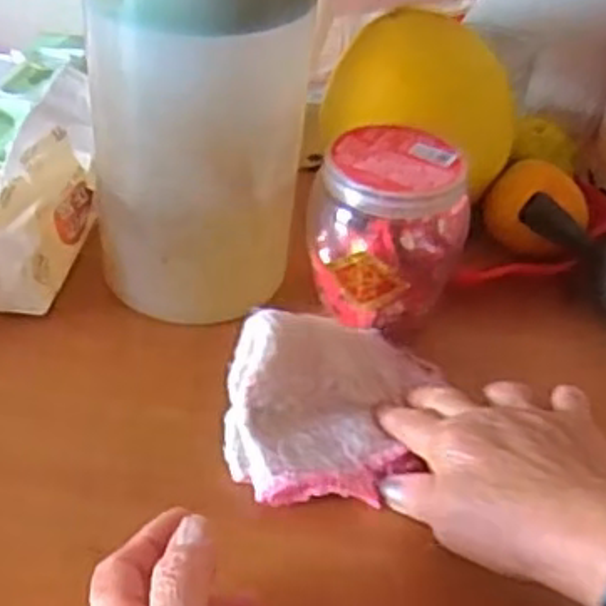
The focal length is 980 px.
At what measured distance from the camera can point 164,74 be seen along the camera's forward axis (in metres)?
0.532

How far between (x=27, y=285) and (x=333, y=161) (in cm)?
20.4

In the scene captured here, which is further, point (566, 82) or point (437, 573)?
point (566, 82)

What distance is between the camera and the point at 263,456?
52.3cm

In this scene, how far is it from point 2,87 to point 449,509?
523mm

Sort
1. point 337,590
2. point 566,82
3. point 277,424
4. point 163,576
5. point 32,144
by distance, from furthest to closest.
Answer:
point 566,82, point 32,144, point 277,424, point 337,590, point 163,576

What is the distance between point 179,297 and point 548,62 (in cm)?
45.4

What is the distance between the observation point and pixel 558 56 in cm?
87.6

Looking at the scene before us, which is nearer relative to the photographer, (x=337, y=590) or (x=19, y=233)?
(x=337, y=590)

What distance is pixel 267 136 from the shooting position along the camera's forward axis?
565 millimetres

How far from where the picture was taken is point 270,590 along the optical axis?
488 mm

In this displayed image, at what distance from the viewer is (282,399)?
545mm

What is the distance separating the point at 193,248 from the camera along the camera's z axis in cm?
58.5

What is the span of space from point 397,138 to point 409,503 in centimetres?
22.2

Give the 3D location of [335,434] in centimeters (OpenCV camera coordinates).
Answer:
(1.8, 7.3, 55.0)

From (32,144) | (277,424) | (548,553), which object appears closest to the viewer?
(548,553)

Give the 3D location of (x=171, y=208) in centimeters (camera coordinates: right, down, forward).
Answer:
(-7.7, -5.6, 57.1)

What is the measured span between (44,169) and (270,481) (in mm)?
249

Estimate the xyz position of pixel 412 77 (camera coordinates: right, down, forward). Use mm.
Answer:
(73, -150, 655)

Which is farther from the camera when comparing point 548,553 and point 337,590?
point 337,590

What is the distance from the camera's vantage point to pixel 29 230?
1.921 feet

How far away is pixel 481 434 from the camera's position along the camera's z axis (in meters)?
0.478

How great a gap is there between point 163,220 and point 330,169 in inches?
4.09
